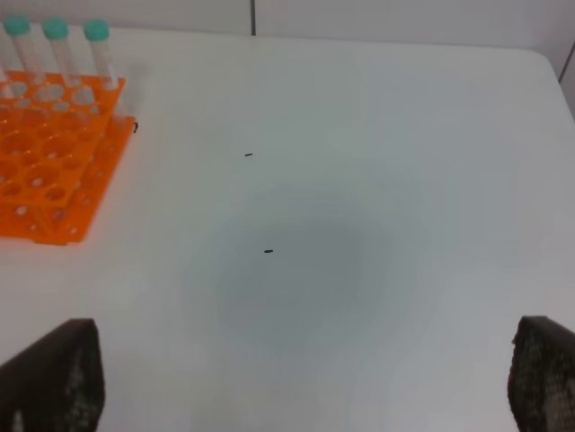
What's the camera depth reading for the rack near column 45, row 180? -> I'd estimate 0.452 meters.
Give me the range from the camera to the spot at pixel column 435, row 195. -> It's about 0.503 meters away.
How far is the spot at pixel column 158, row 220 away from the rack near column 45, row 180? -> The distance is about 0.097 meters.
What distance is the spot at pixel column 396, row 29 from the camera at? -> That's 0.663 meters.
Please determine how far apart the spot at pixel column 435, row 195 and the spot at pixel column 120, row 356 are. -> Roughly 0.305 meters.
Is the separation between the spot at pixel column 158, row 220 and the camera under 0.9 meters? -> Yep
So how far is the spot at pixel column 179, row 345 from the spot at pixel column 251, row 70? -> Looks like 0.355 meters.
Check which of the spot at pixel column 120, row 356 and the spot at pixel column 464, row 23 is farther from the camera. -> The spot at pixel column 464, row 23 is more distant.
